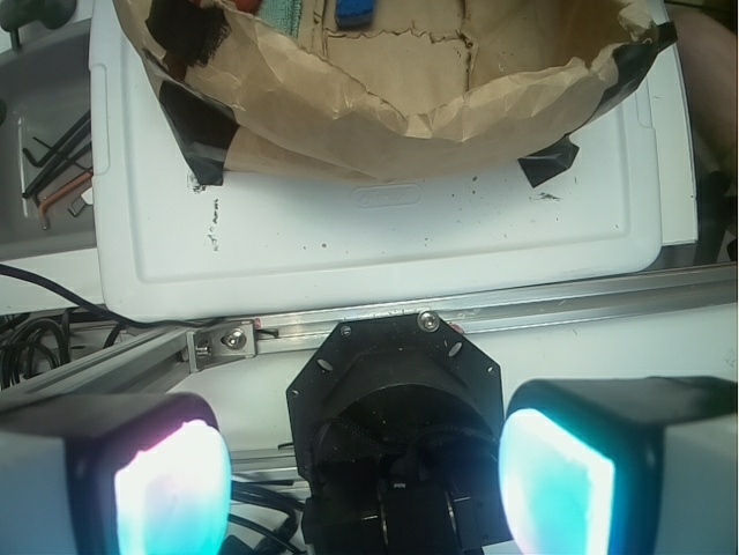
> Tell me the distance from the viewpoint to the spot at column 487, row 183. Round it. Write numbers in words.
Twenty-four centimetres
